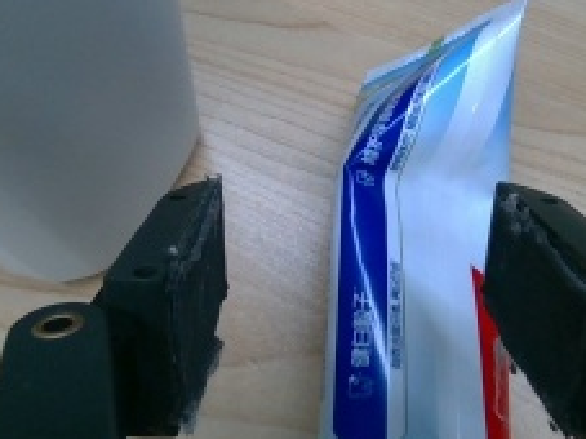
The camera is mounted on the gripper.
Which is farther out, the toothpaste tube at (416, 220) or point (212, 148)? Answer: Point (212, 148) is the more distant one.
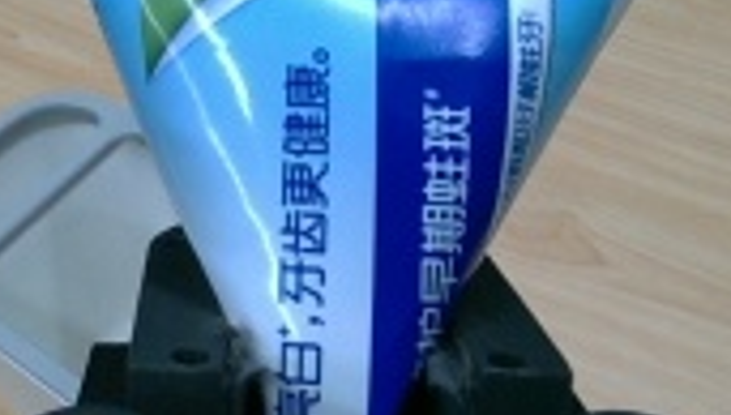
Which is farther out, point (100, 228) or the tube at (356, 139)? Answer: Point (100, 228) is the more distant one.
